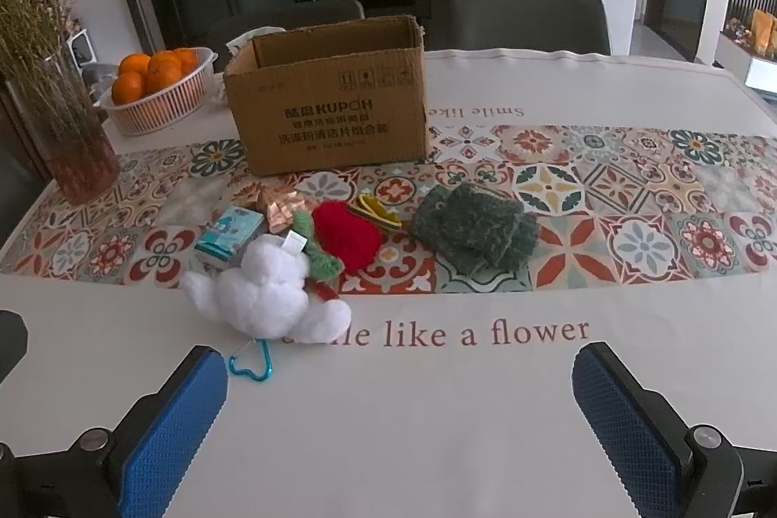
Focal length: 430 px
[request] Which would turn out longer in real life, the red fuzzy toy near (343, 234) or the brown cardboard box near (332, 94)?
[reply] the brown cardboard box
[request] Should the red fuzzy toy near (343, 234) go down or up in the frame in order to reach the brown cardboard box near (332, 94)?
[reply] up
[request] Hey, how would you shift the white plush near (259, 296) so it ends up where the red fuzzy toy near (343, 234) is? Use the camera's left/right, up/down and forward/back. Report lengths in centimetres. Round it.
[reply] 6 centimeters right, 5 centimeters up, 6 centimeters forward
